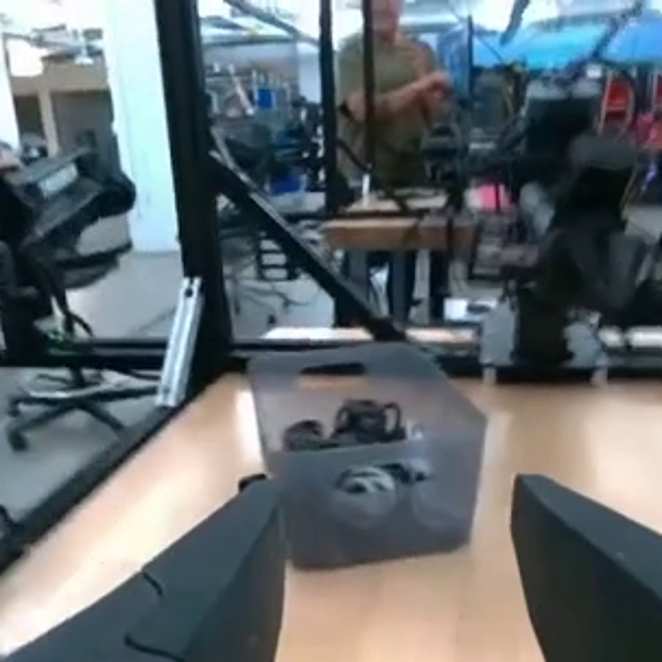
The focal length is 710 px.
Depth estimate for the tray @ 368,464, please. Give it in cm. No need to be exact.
42 centimeters
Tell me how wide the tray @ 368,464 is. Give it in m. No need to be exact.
0.13 meters
